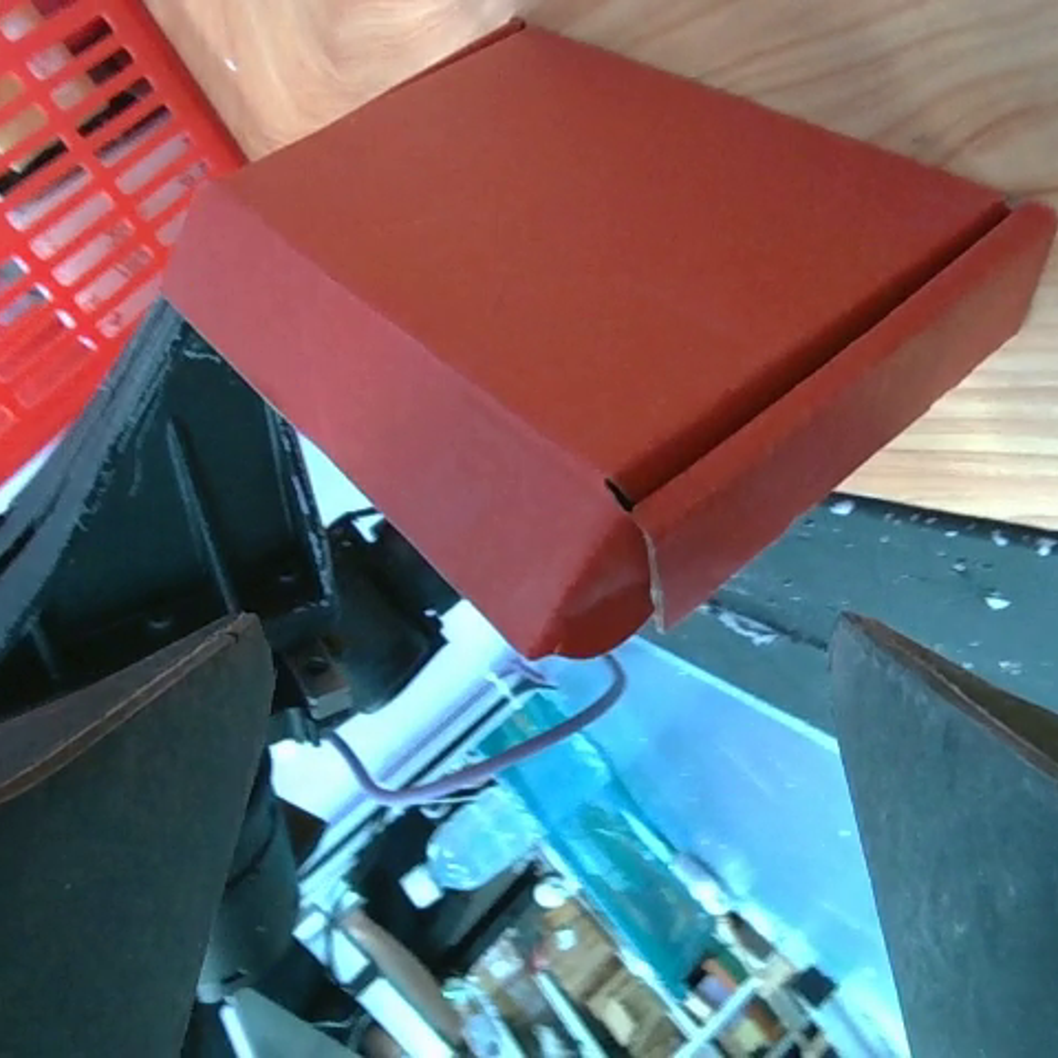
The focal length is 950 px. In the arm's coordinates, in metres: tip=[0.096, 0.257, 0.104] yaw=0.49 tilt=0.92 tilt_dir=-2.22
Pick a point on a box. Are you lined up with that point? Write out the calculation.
Box: at (576, 285)
Going straight down, the gripper lands at: (916, 304)
Gap right in the image ≈ -0.029 m
Gap up in the image ≈ 0.026 m
Image right, in the arm's axes = (cos(yaw), sin(yaw)) = (cos(0.49), sin(0.49)) = (0.882, 0.471)
Image up, in the arm's axes = (-sin(yaw), cos(yaw)) = (-0.471, 0.882)
Move = gap right × image right + gap up × image up = -0.029 × (0.882, 0.471) + 0.026 × (-0.471, 0.882) = (-0.038, 0.009) m
Target = tip + move = (0.096, 0.257) + (-0.038, 0.009) = (0.058, 0.266) m
Length of the move = √((-0.038)² + 0.009²) = 0.039 m
Lined up (within 0.02 m)? 0.039 ≥ 0.02, so no
